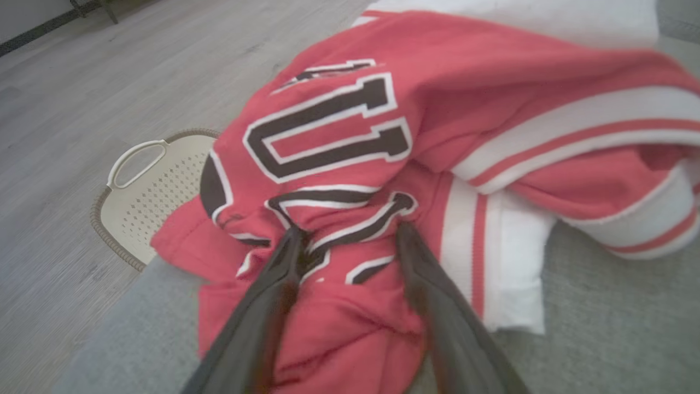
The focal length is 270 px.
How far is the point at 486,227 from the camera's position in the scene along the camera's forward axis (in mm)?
89

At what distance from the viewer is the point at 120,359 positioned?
9.9cm

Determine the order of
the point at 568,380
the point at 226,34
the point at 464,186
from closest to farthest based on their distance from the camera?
the point at 568,380, the point at 464,186, the point at 226,34

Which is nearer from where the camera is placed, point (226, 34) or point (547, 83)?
point (547, 83)

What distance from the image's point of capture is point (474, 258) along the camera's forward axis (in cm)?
8.6

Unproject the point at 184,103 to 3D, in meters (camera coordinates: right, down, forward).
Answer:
(-0.504, -0.323, 0.803)

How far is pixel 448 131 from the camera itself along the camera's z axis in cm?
9.0

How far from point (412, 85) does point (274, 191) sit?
2.30 inches

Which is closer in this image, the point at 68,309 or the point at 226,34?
the point at 68,309

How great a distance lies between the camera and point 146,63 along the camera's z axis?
963mm

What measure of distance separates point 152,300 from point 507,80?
157mm

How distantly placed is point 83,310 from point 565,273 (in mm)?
702

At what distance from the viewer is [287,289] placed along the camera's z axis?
77mm

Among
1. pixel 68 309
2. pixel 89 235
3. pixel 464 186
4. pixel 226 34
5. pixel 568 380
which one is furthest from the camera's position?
pixel 226 34

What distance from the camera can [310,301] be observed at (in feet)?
0.259

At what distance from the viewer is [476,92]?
0.086m

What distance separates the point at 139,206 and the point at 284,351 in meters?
0.529

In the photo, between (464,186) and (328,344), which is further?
(464,186)

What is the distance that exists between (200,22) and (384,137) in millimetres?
1469

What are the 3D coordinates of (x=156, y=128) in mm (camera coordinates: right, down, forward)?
(-551, -230, 746)

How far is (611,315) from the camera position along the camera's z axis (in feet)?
0.258

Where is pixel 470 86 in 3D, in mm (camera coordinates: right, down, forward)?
(37, -38, 81)
